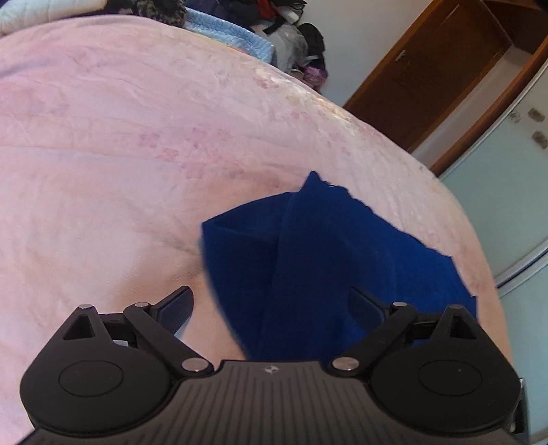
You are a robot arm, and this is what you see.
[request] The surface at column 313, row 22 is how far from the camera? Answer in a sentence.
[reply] Looking through the camera, the surface at column 313, row 22 is about 158.7 centimetres away.
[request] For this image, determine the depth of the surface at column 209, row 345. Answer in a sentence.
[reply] Seen from the camera, the surface at column 209, row 345 lies at a depth of 13.7 centimetres.
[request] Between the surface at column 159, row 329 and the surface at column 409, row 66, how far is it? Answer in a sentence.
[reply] The distance of the surface at column 409, row 66 from the surface at column 159, row 329 is about 254.0 centimetres.
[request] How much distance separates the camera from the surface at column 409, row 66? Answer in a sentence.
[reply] As far as I can tell, the surface at column 409, row 66 is 171.3 centimetres from the camera.
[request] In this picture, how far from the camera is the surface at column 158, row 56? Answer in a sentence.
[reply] From the viewpoint of this photo, the surface at column 158, row 56 is 29.1 centimetres away.
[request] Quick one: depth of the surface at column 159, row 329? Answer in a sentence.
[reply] Seen from the camera, the surface at column 159, row 329 lies at a depth of 7.7 centimetres.
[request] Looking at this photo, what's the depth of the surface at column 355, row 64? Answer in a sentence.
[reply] The camera is separated from the surface at column 355, row 64 by 183.8 centimetres.
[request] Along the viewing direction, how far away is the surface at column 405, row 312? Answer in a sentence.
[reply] The camera is separated from the surface at column 405, row 312 by 8.5 centimetres.
